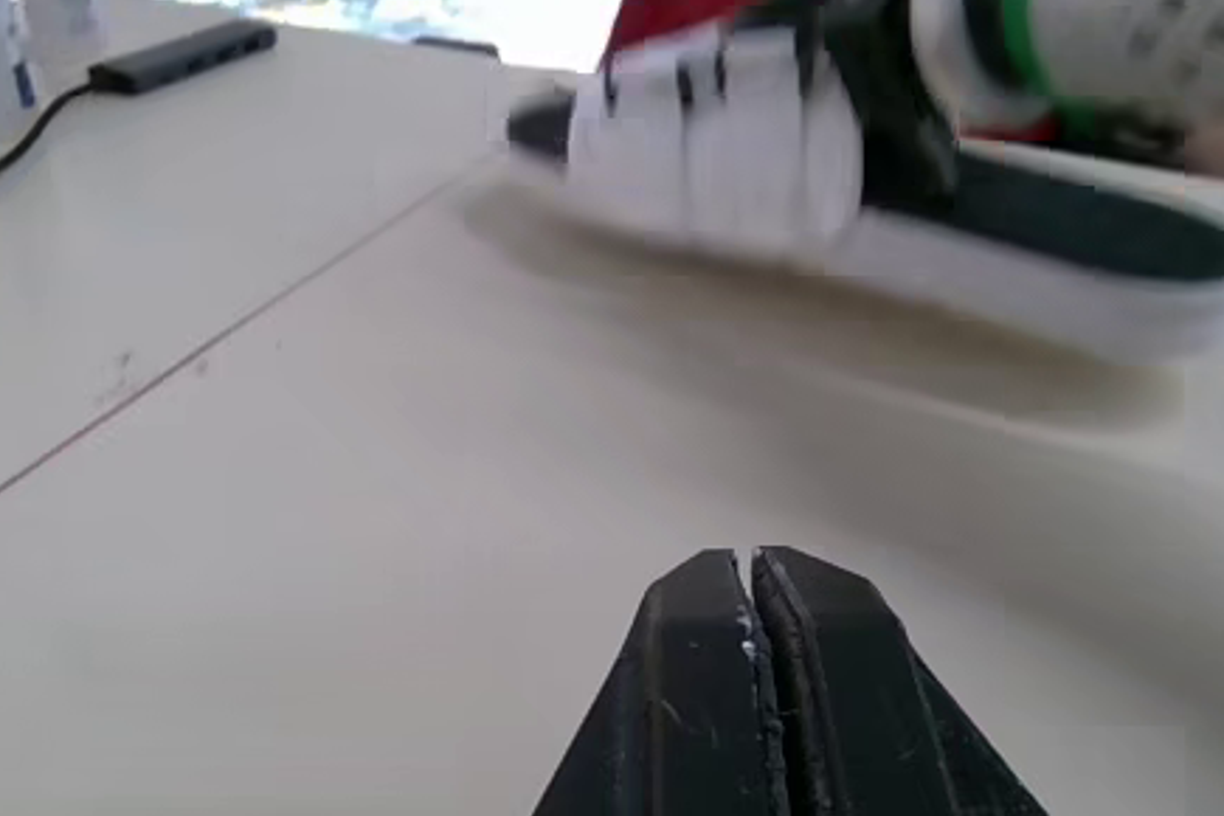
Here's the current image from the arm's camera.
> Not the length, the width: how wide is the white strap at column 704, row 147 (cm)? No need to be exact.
About 7 cm.
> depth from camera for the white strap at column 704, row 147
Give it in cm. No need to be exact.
About 35 cm.
